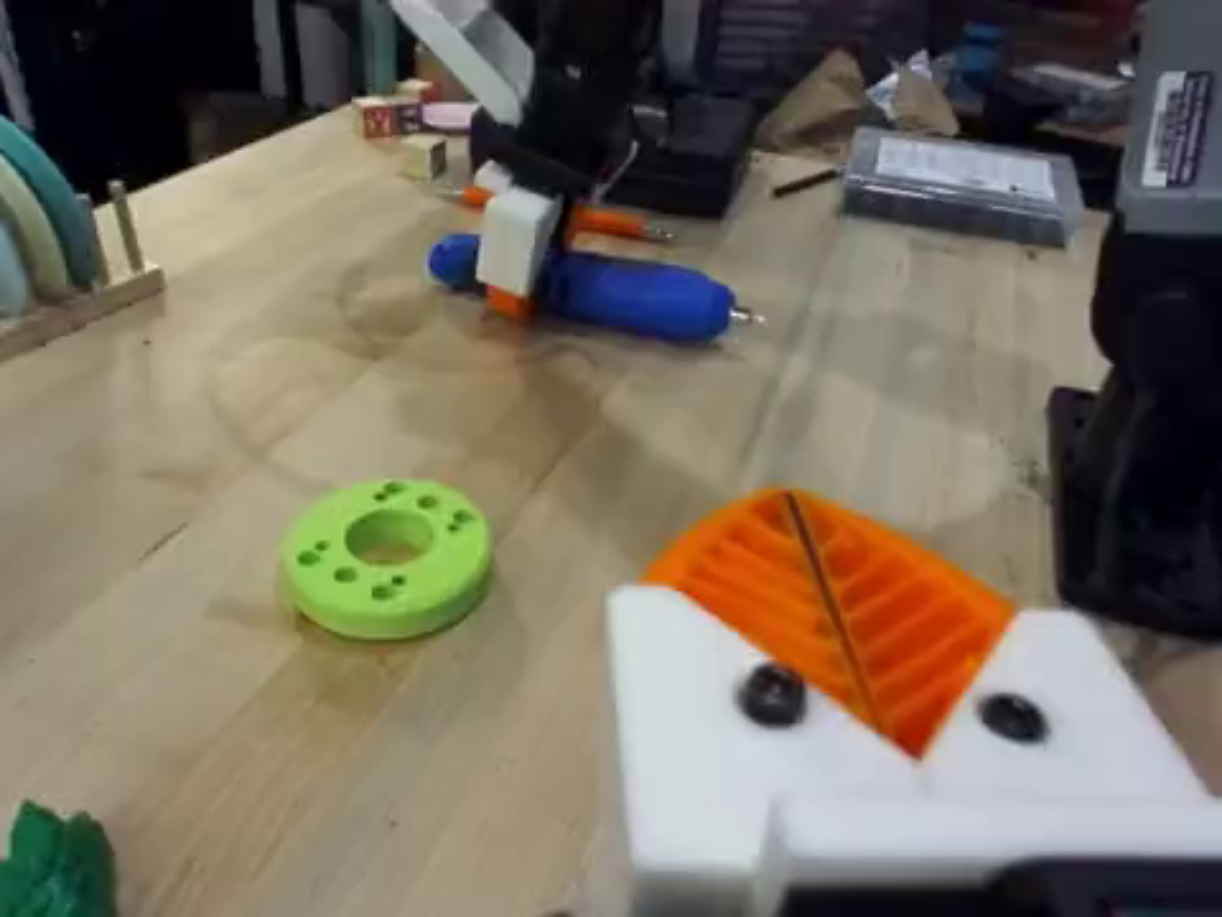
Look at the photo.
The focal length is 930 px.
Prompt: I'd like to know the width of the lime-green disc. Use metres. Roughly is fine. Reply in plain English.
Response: To grasp the lime-green disc, the gripper must open about 0.09 m.

